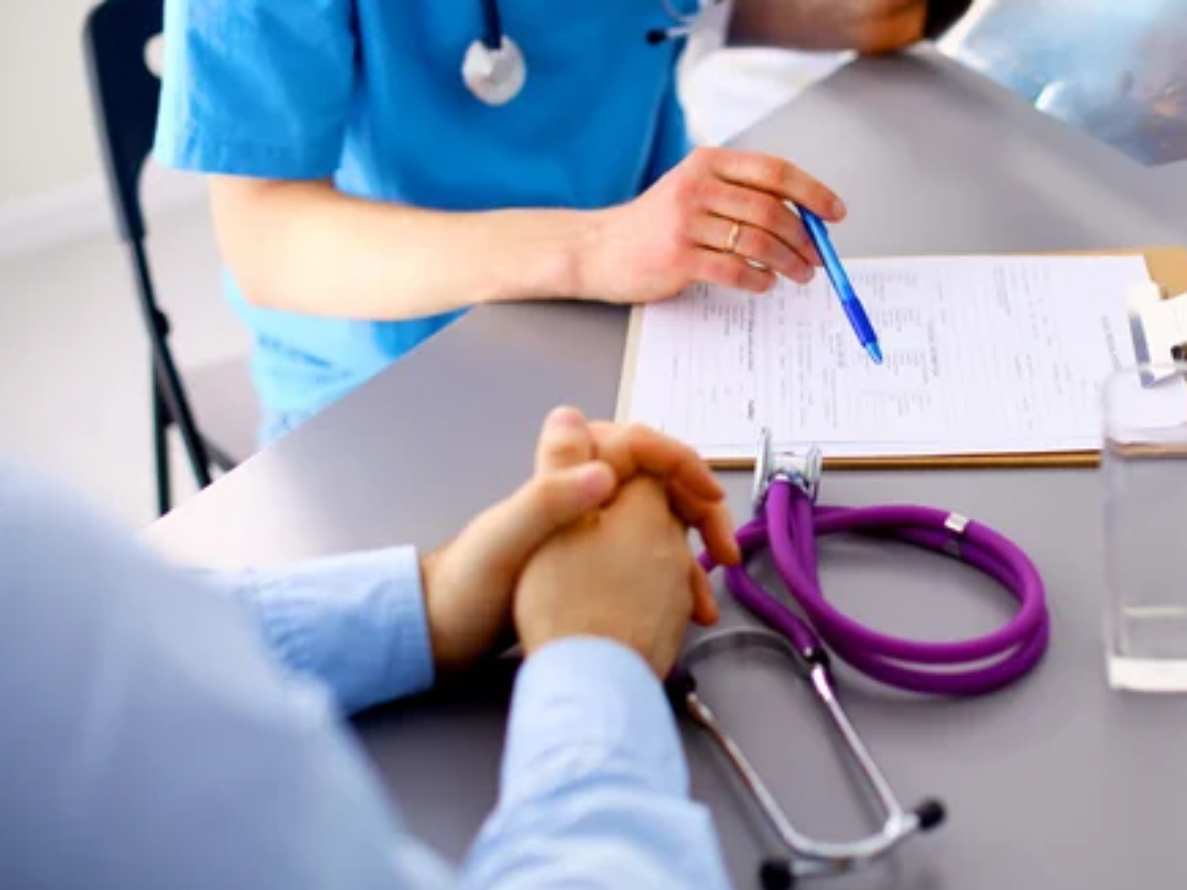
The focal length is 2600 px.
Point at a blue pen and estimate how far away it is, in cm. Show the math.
Pixel: (842, 284)
Opposite edges: (804, 208), (880, 363)
Size in the image = sqrt((880 - 804)**2 + (363 - 208)**2) = 173 px
Real size ~ 8.9 cm
Depth = focal length * real size / size in the image = 2600 * 8.9 / 173 = 133.8 cm
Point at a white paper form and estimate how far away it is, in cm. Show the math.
Pixel: (932, 371)
Opposite edges: (632, 376), (1177, 382)
Size in the image = sqrt((1177 - 632)**2 + (382 - 376)**2) = 545 px
Real size ~ 28.0 cm
Depth = focal length * real size / size in the image = 2600 * 28.0 / 545 = 133.6 cm
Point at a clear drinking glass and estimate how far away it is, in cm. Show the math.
Pixel: (1169, 521)
Opposite edges: (1158, 689), (1180, 363)
Size in the image = sqrt((1180 - 1158)**2 + (689 - 363)**2) = 327 px
Real size ~ 14.3 cm
Depth = focal length * real size / size in the image = 2600 * 14.3 / 327 = 113.7 cm
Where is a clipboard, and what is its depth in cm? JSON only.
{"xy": [1166, 281], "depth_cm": 140.3}
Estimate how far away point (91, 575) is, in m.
0.84
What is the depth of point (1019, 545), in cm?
121.5
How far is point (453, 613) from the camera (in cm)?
115.2
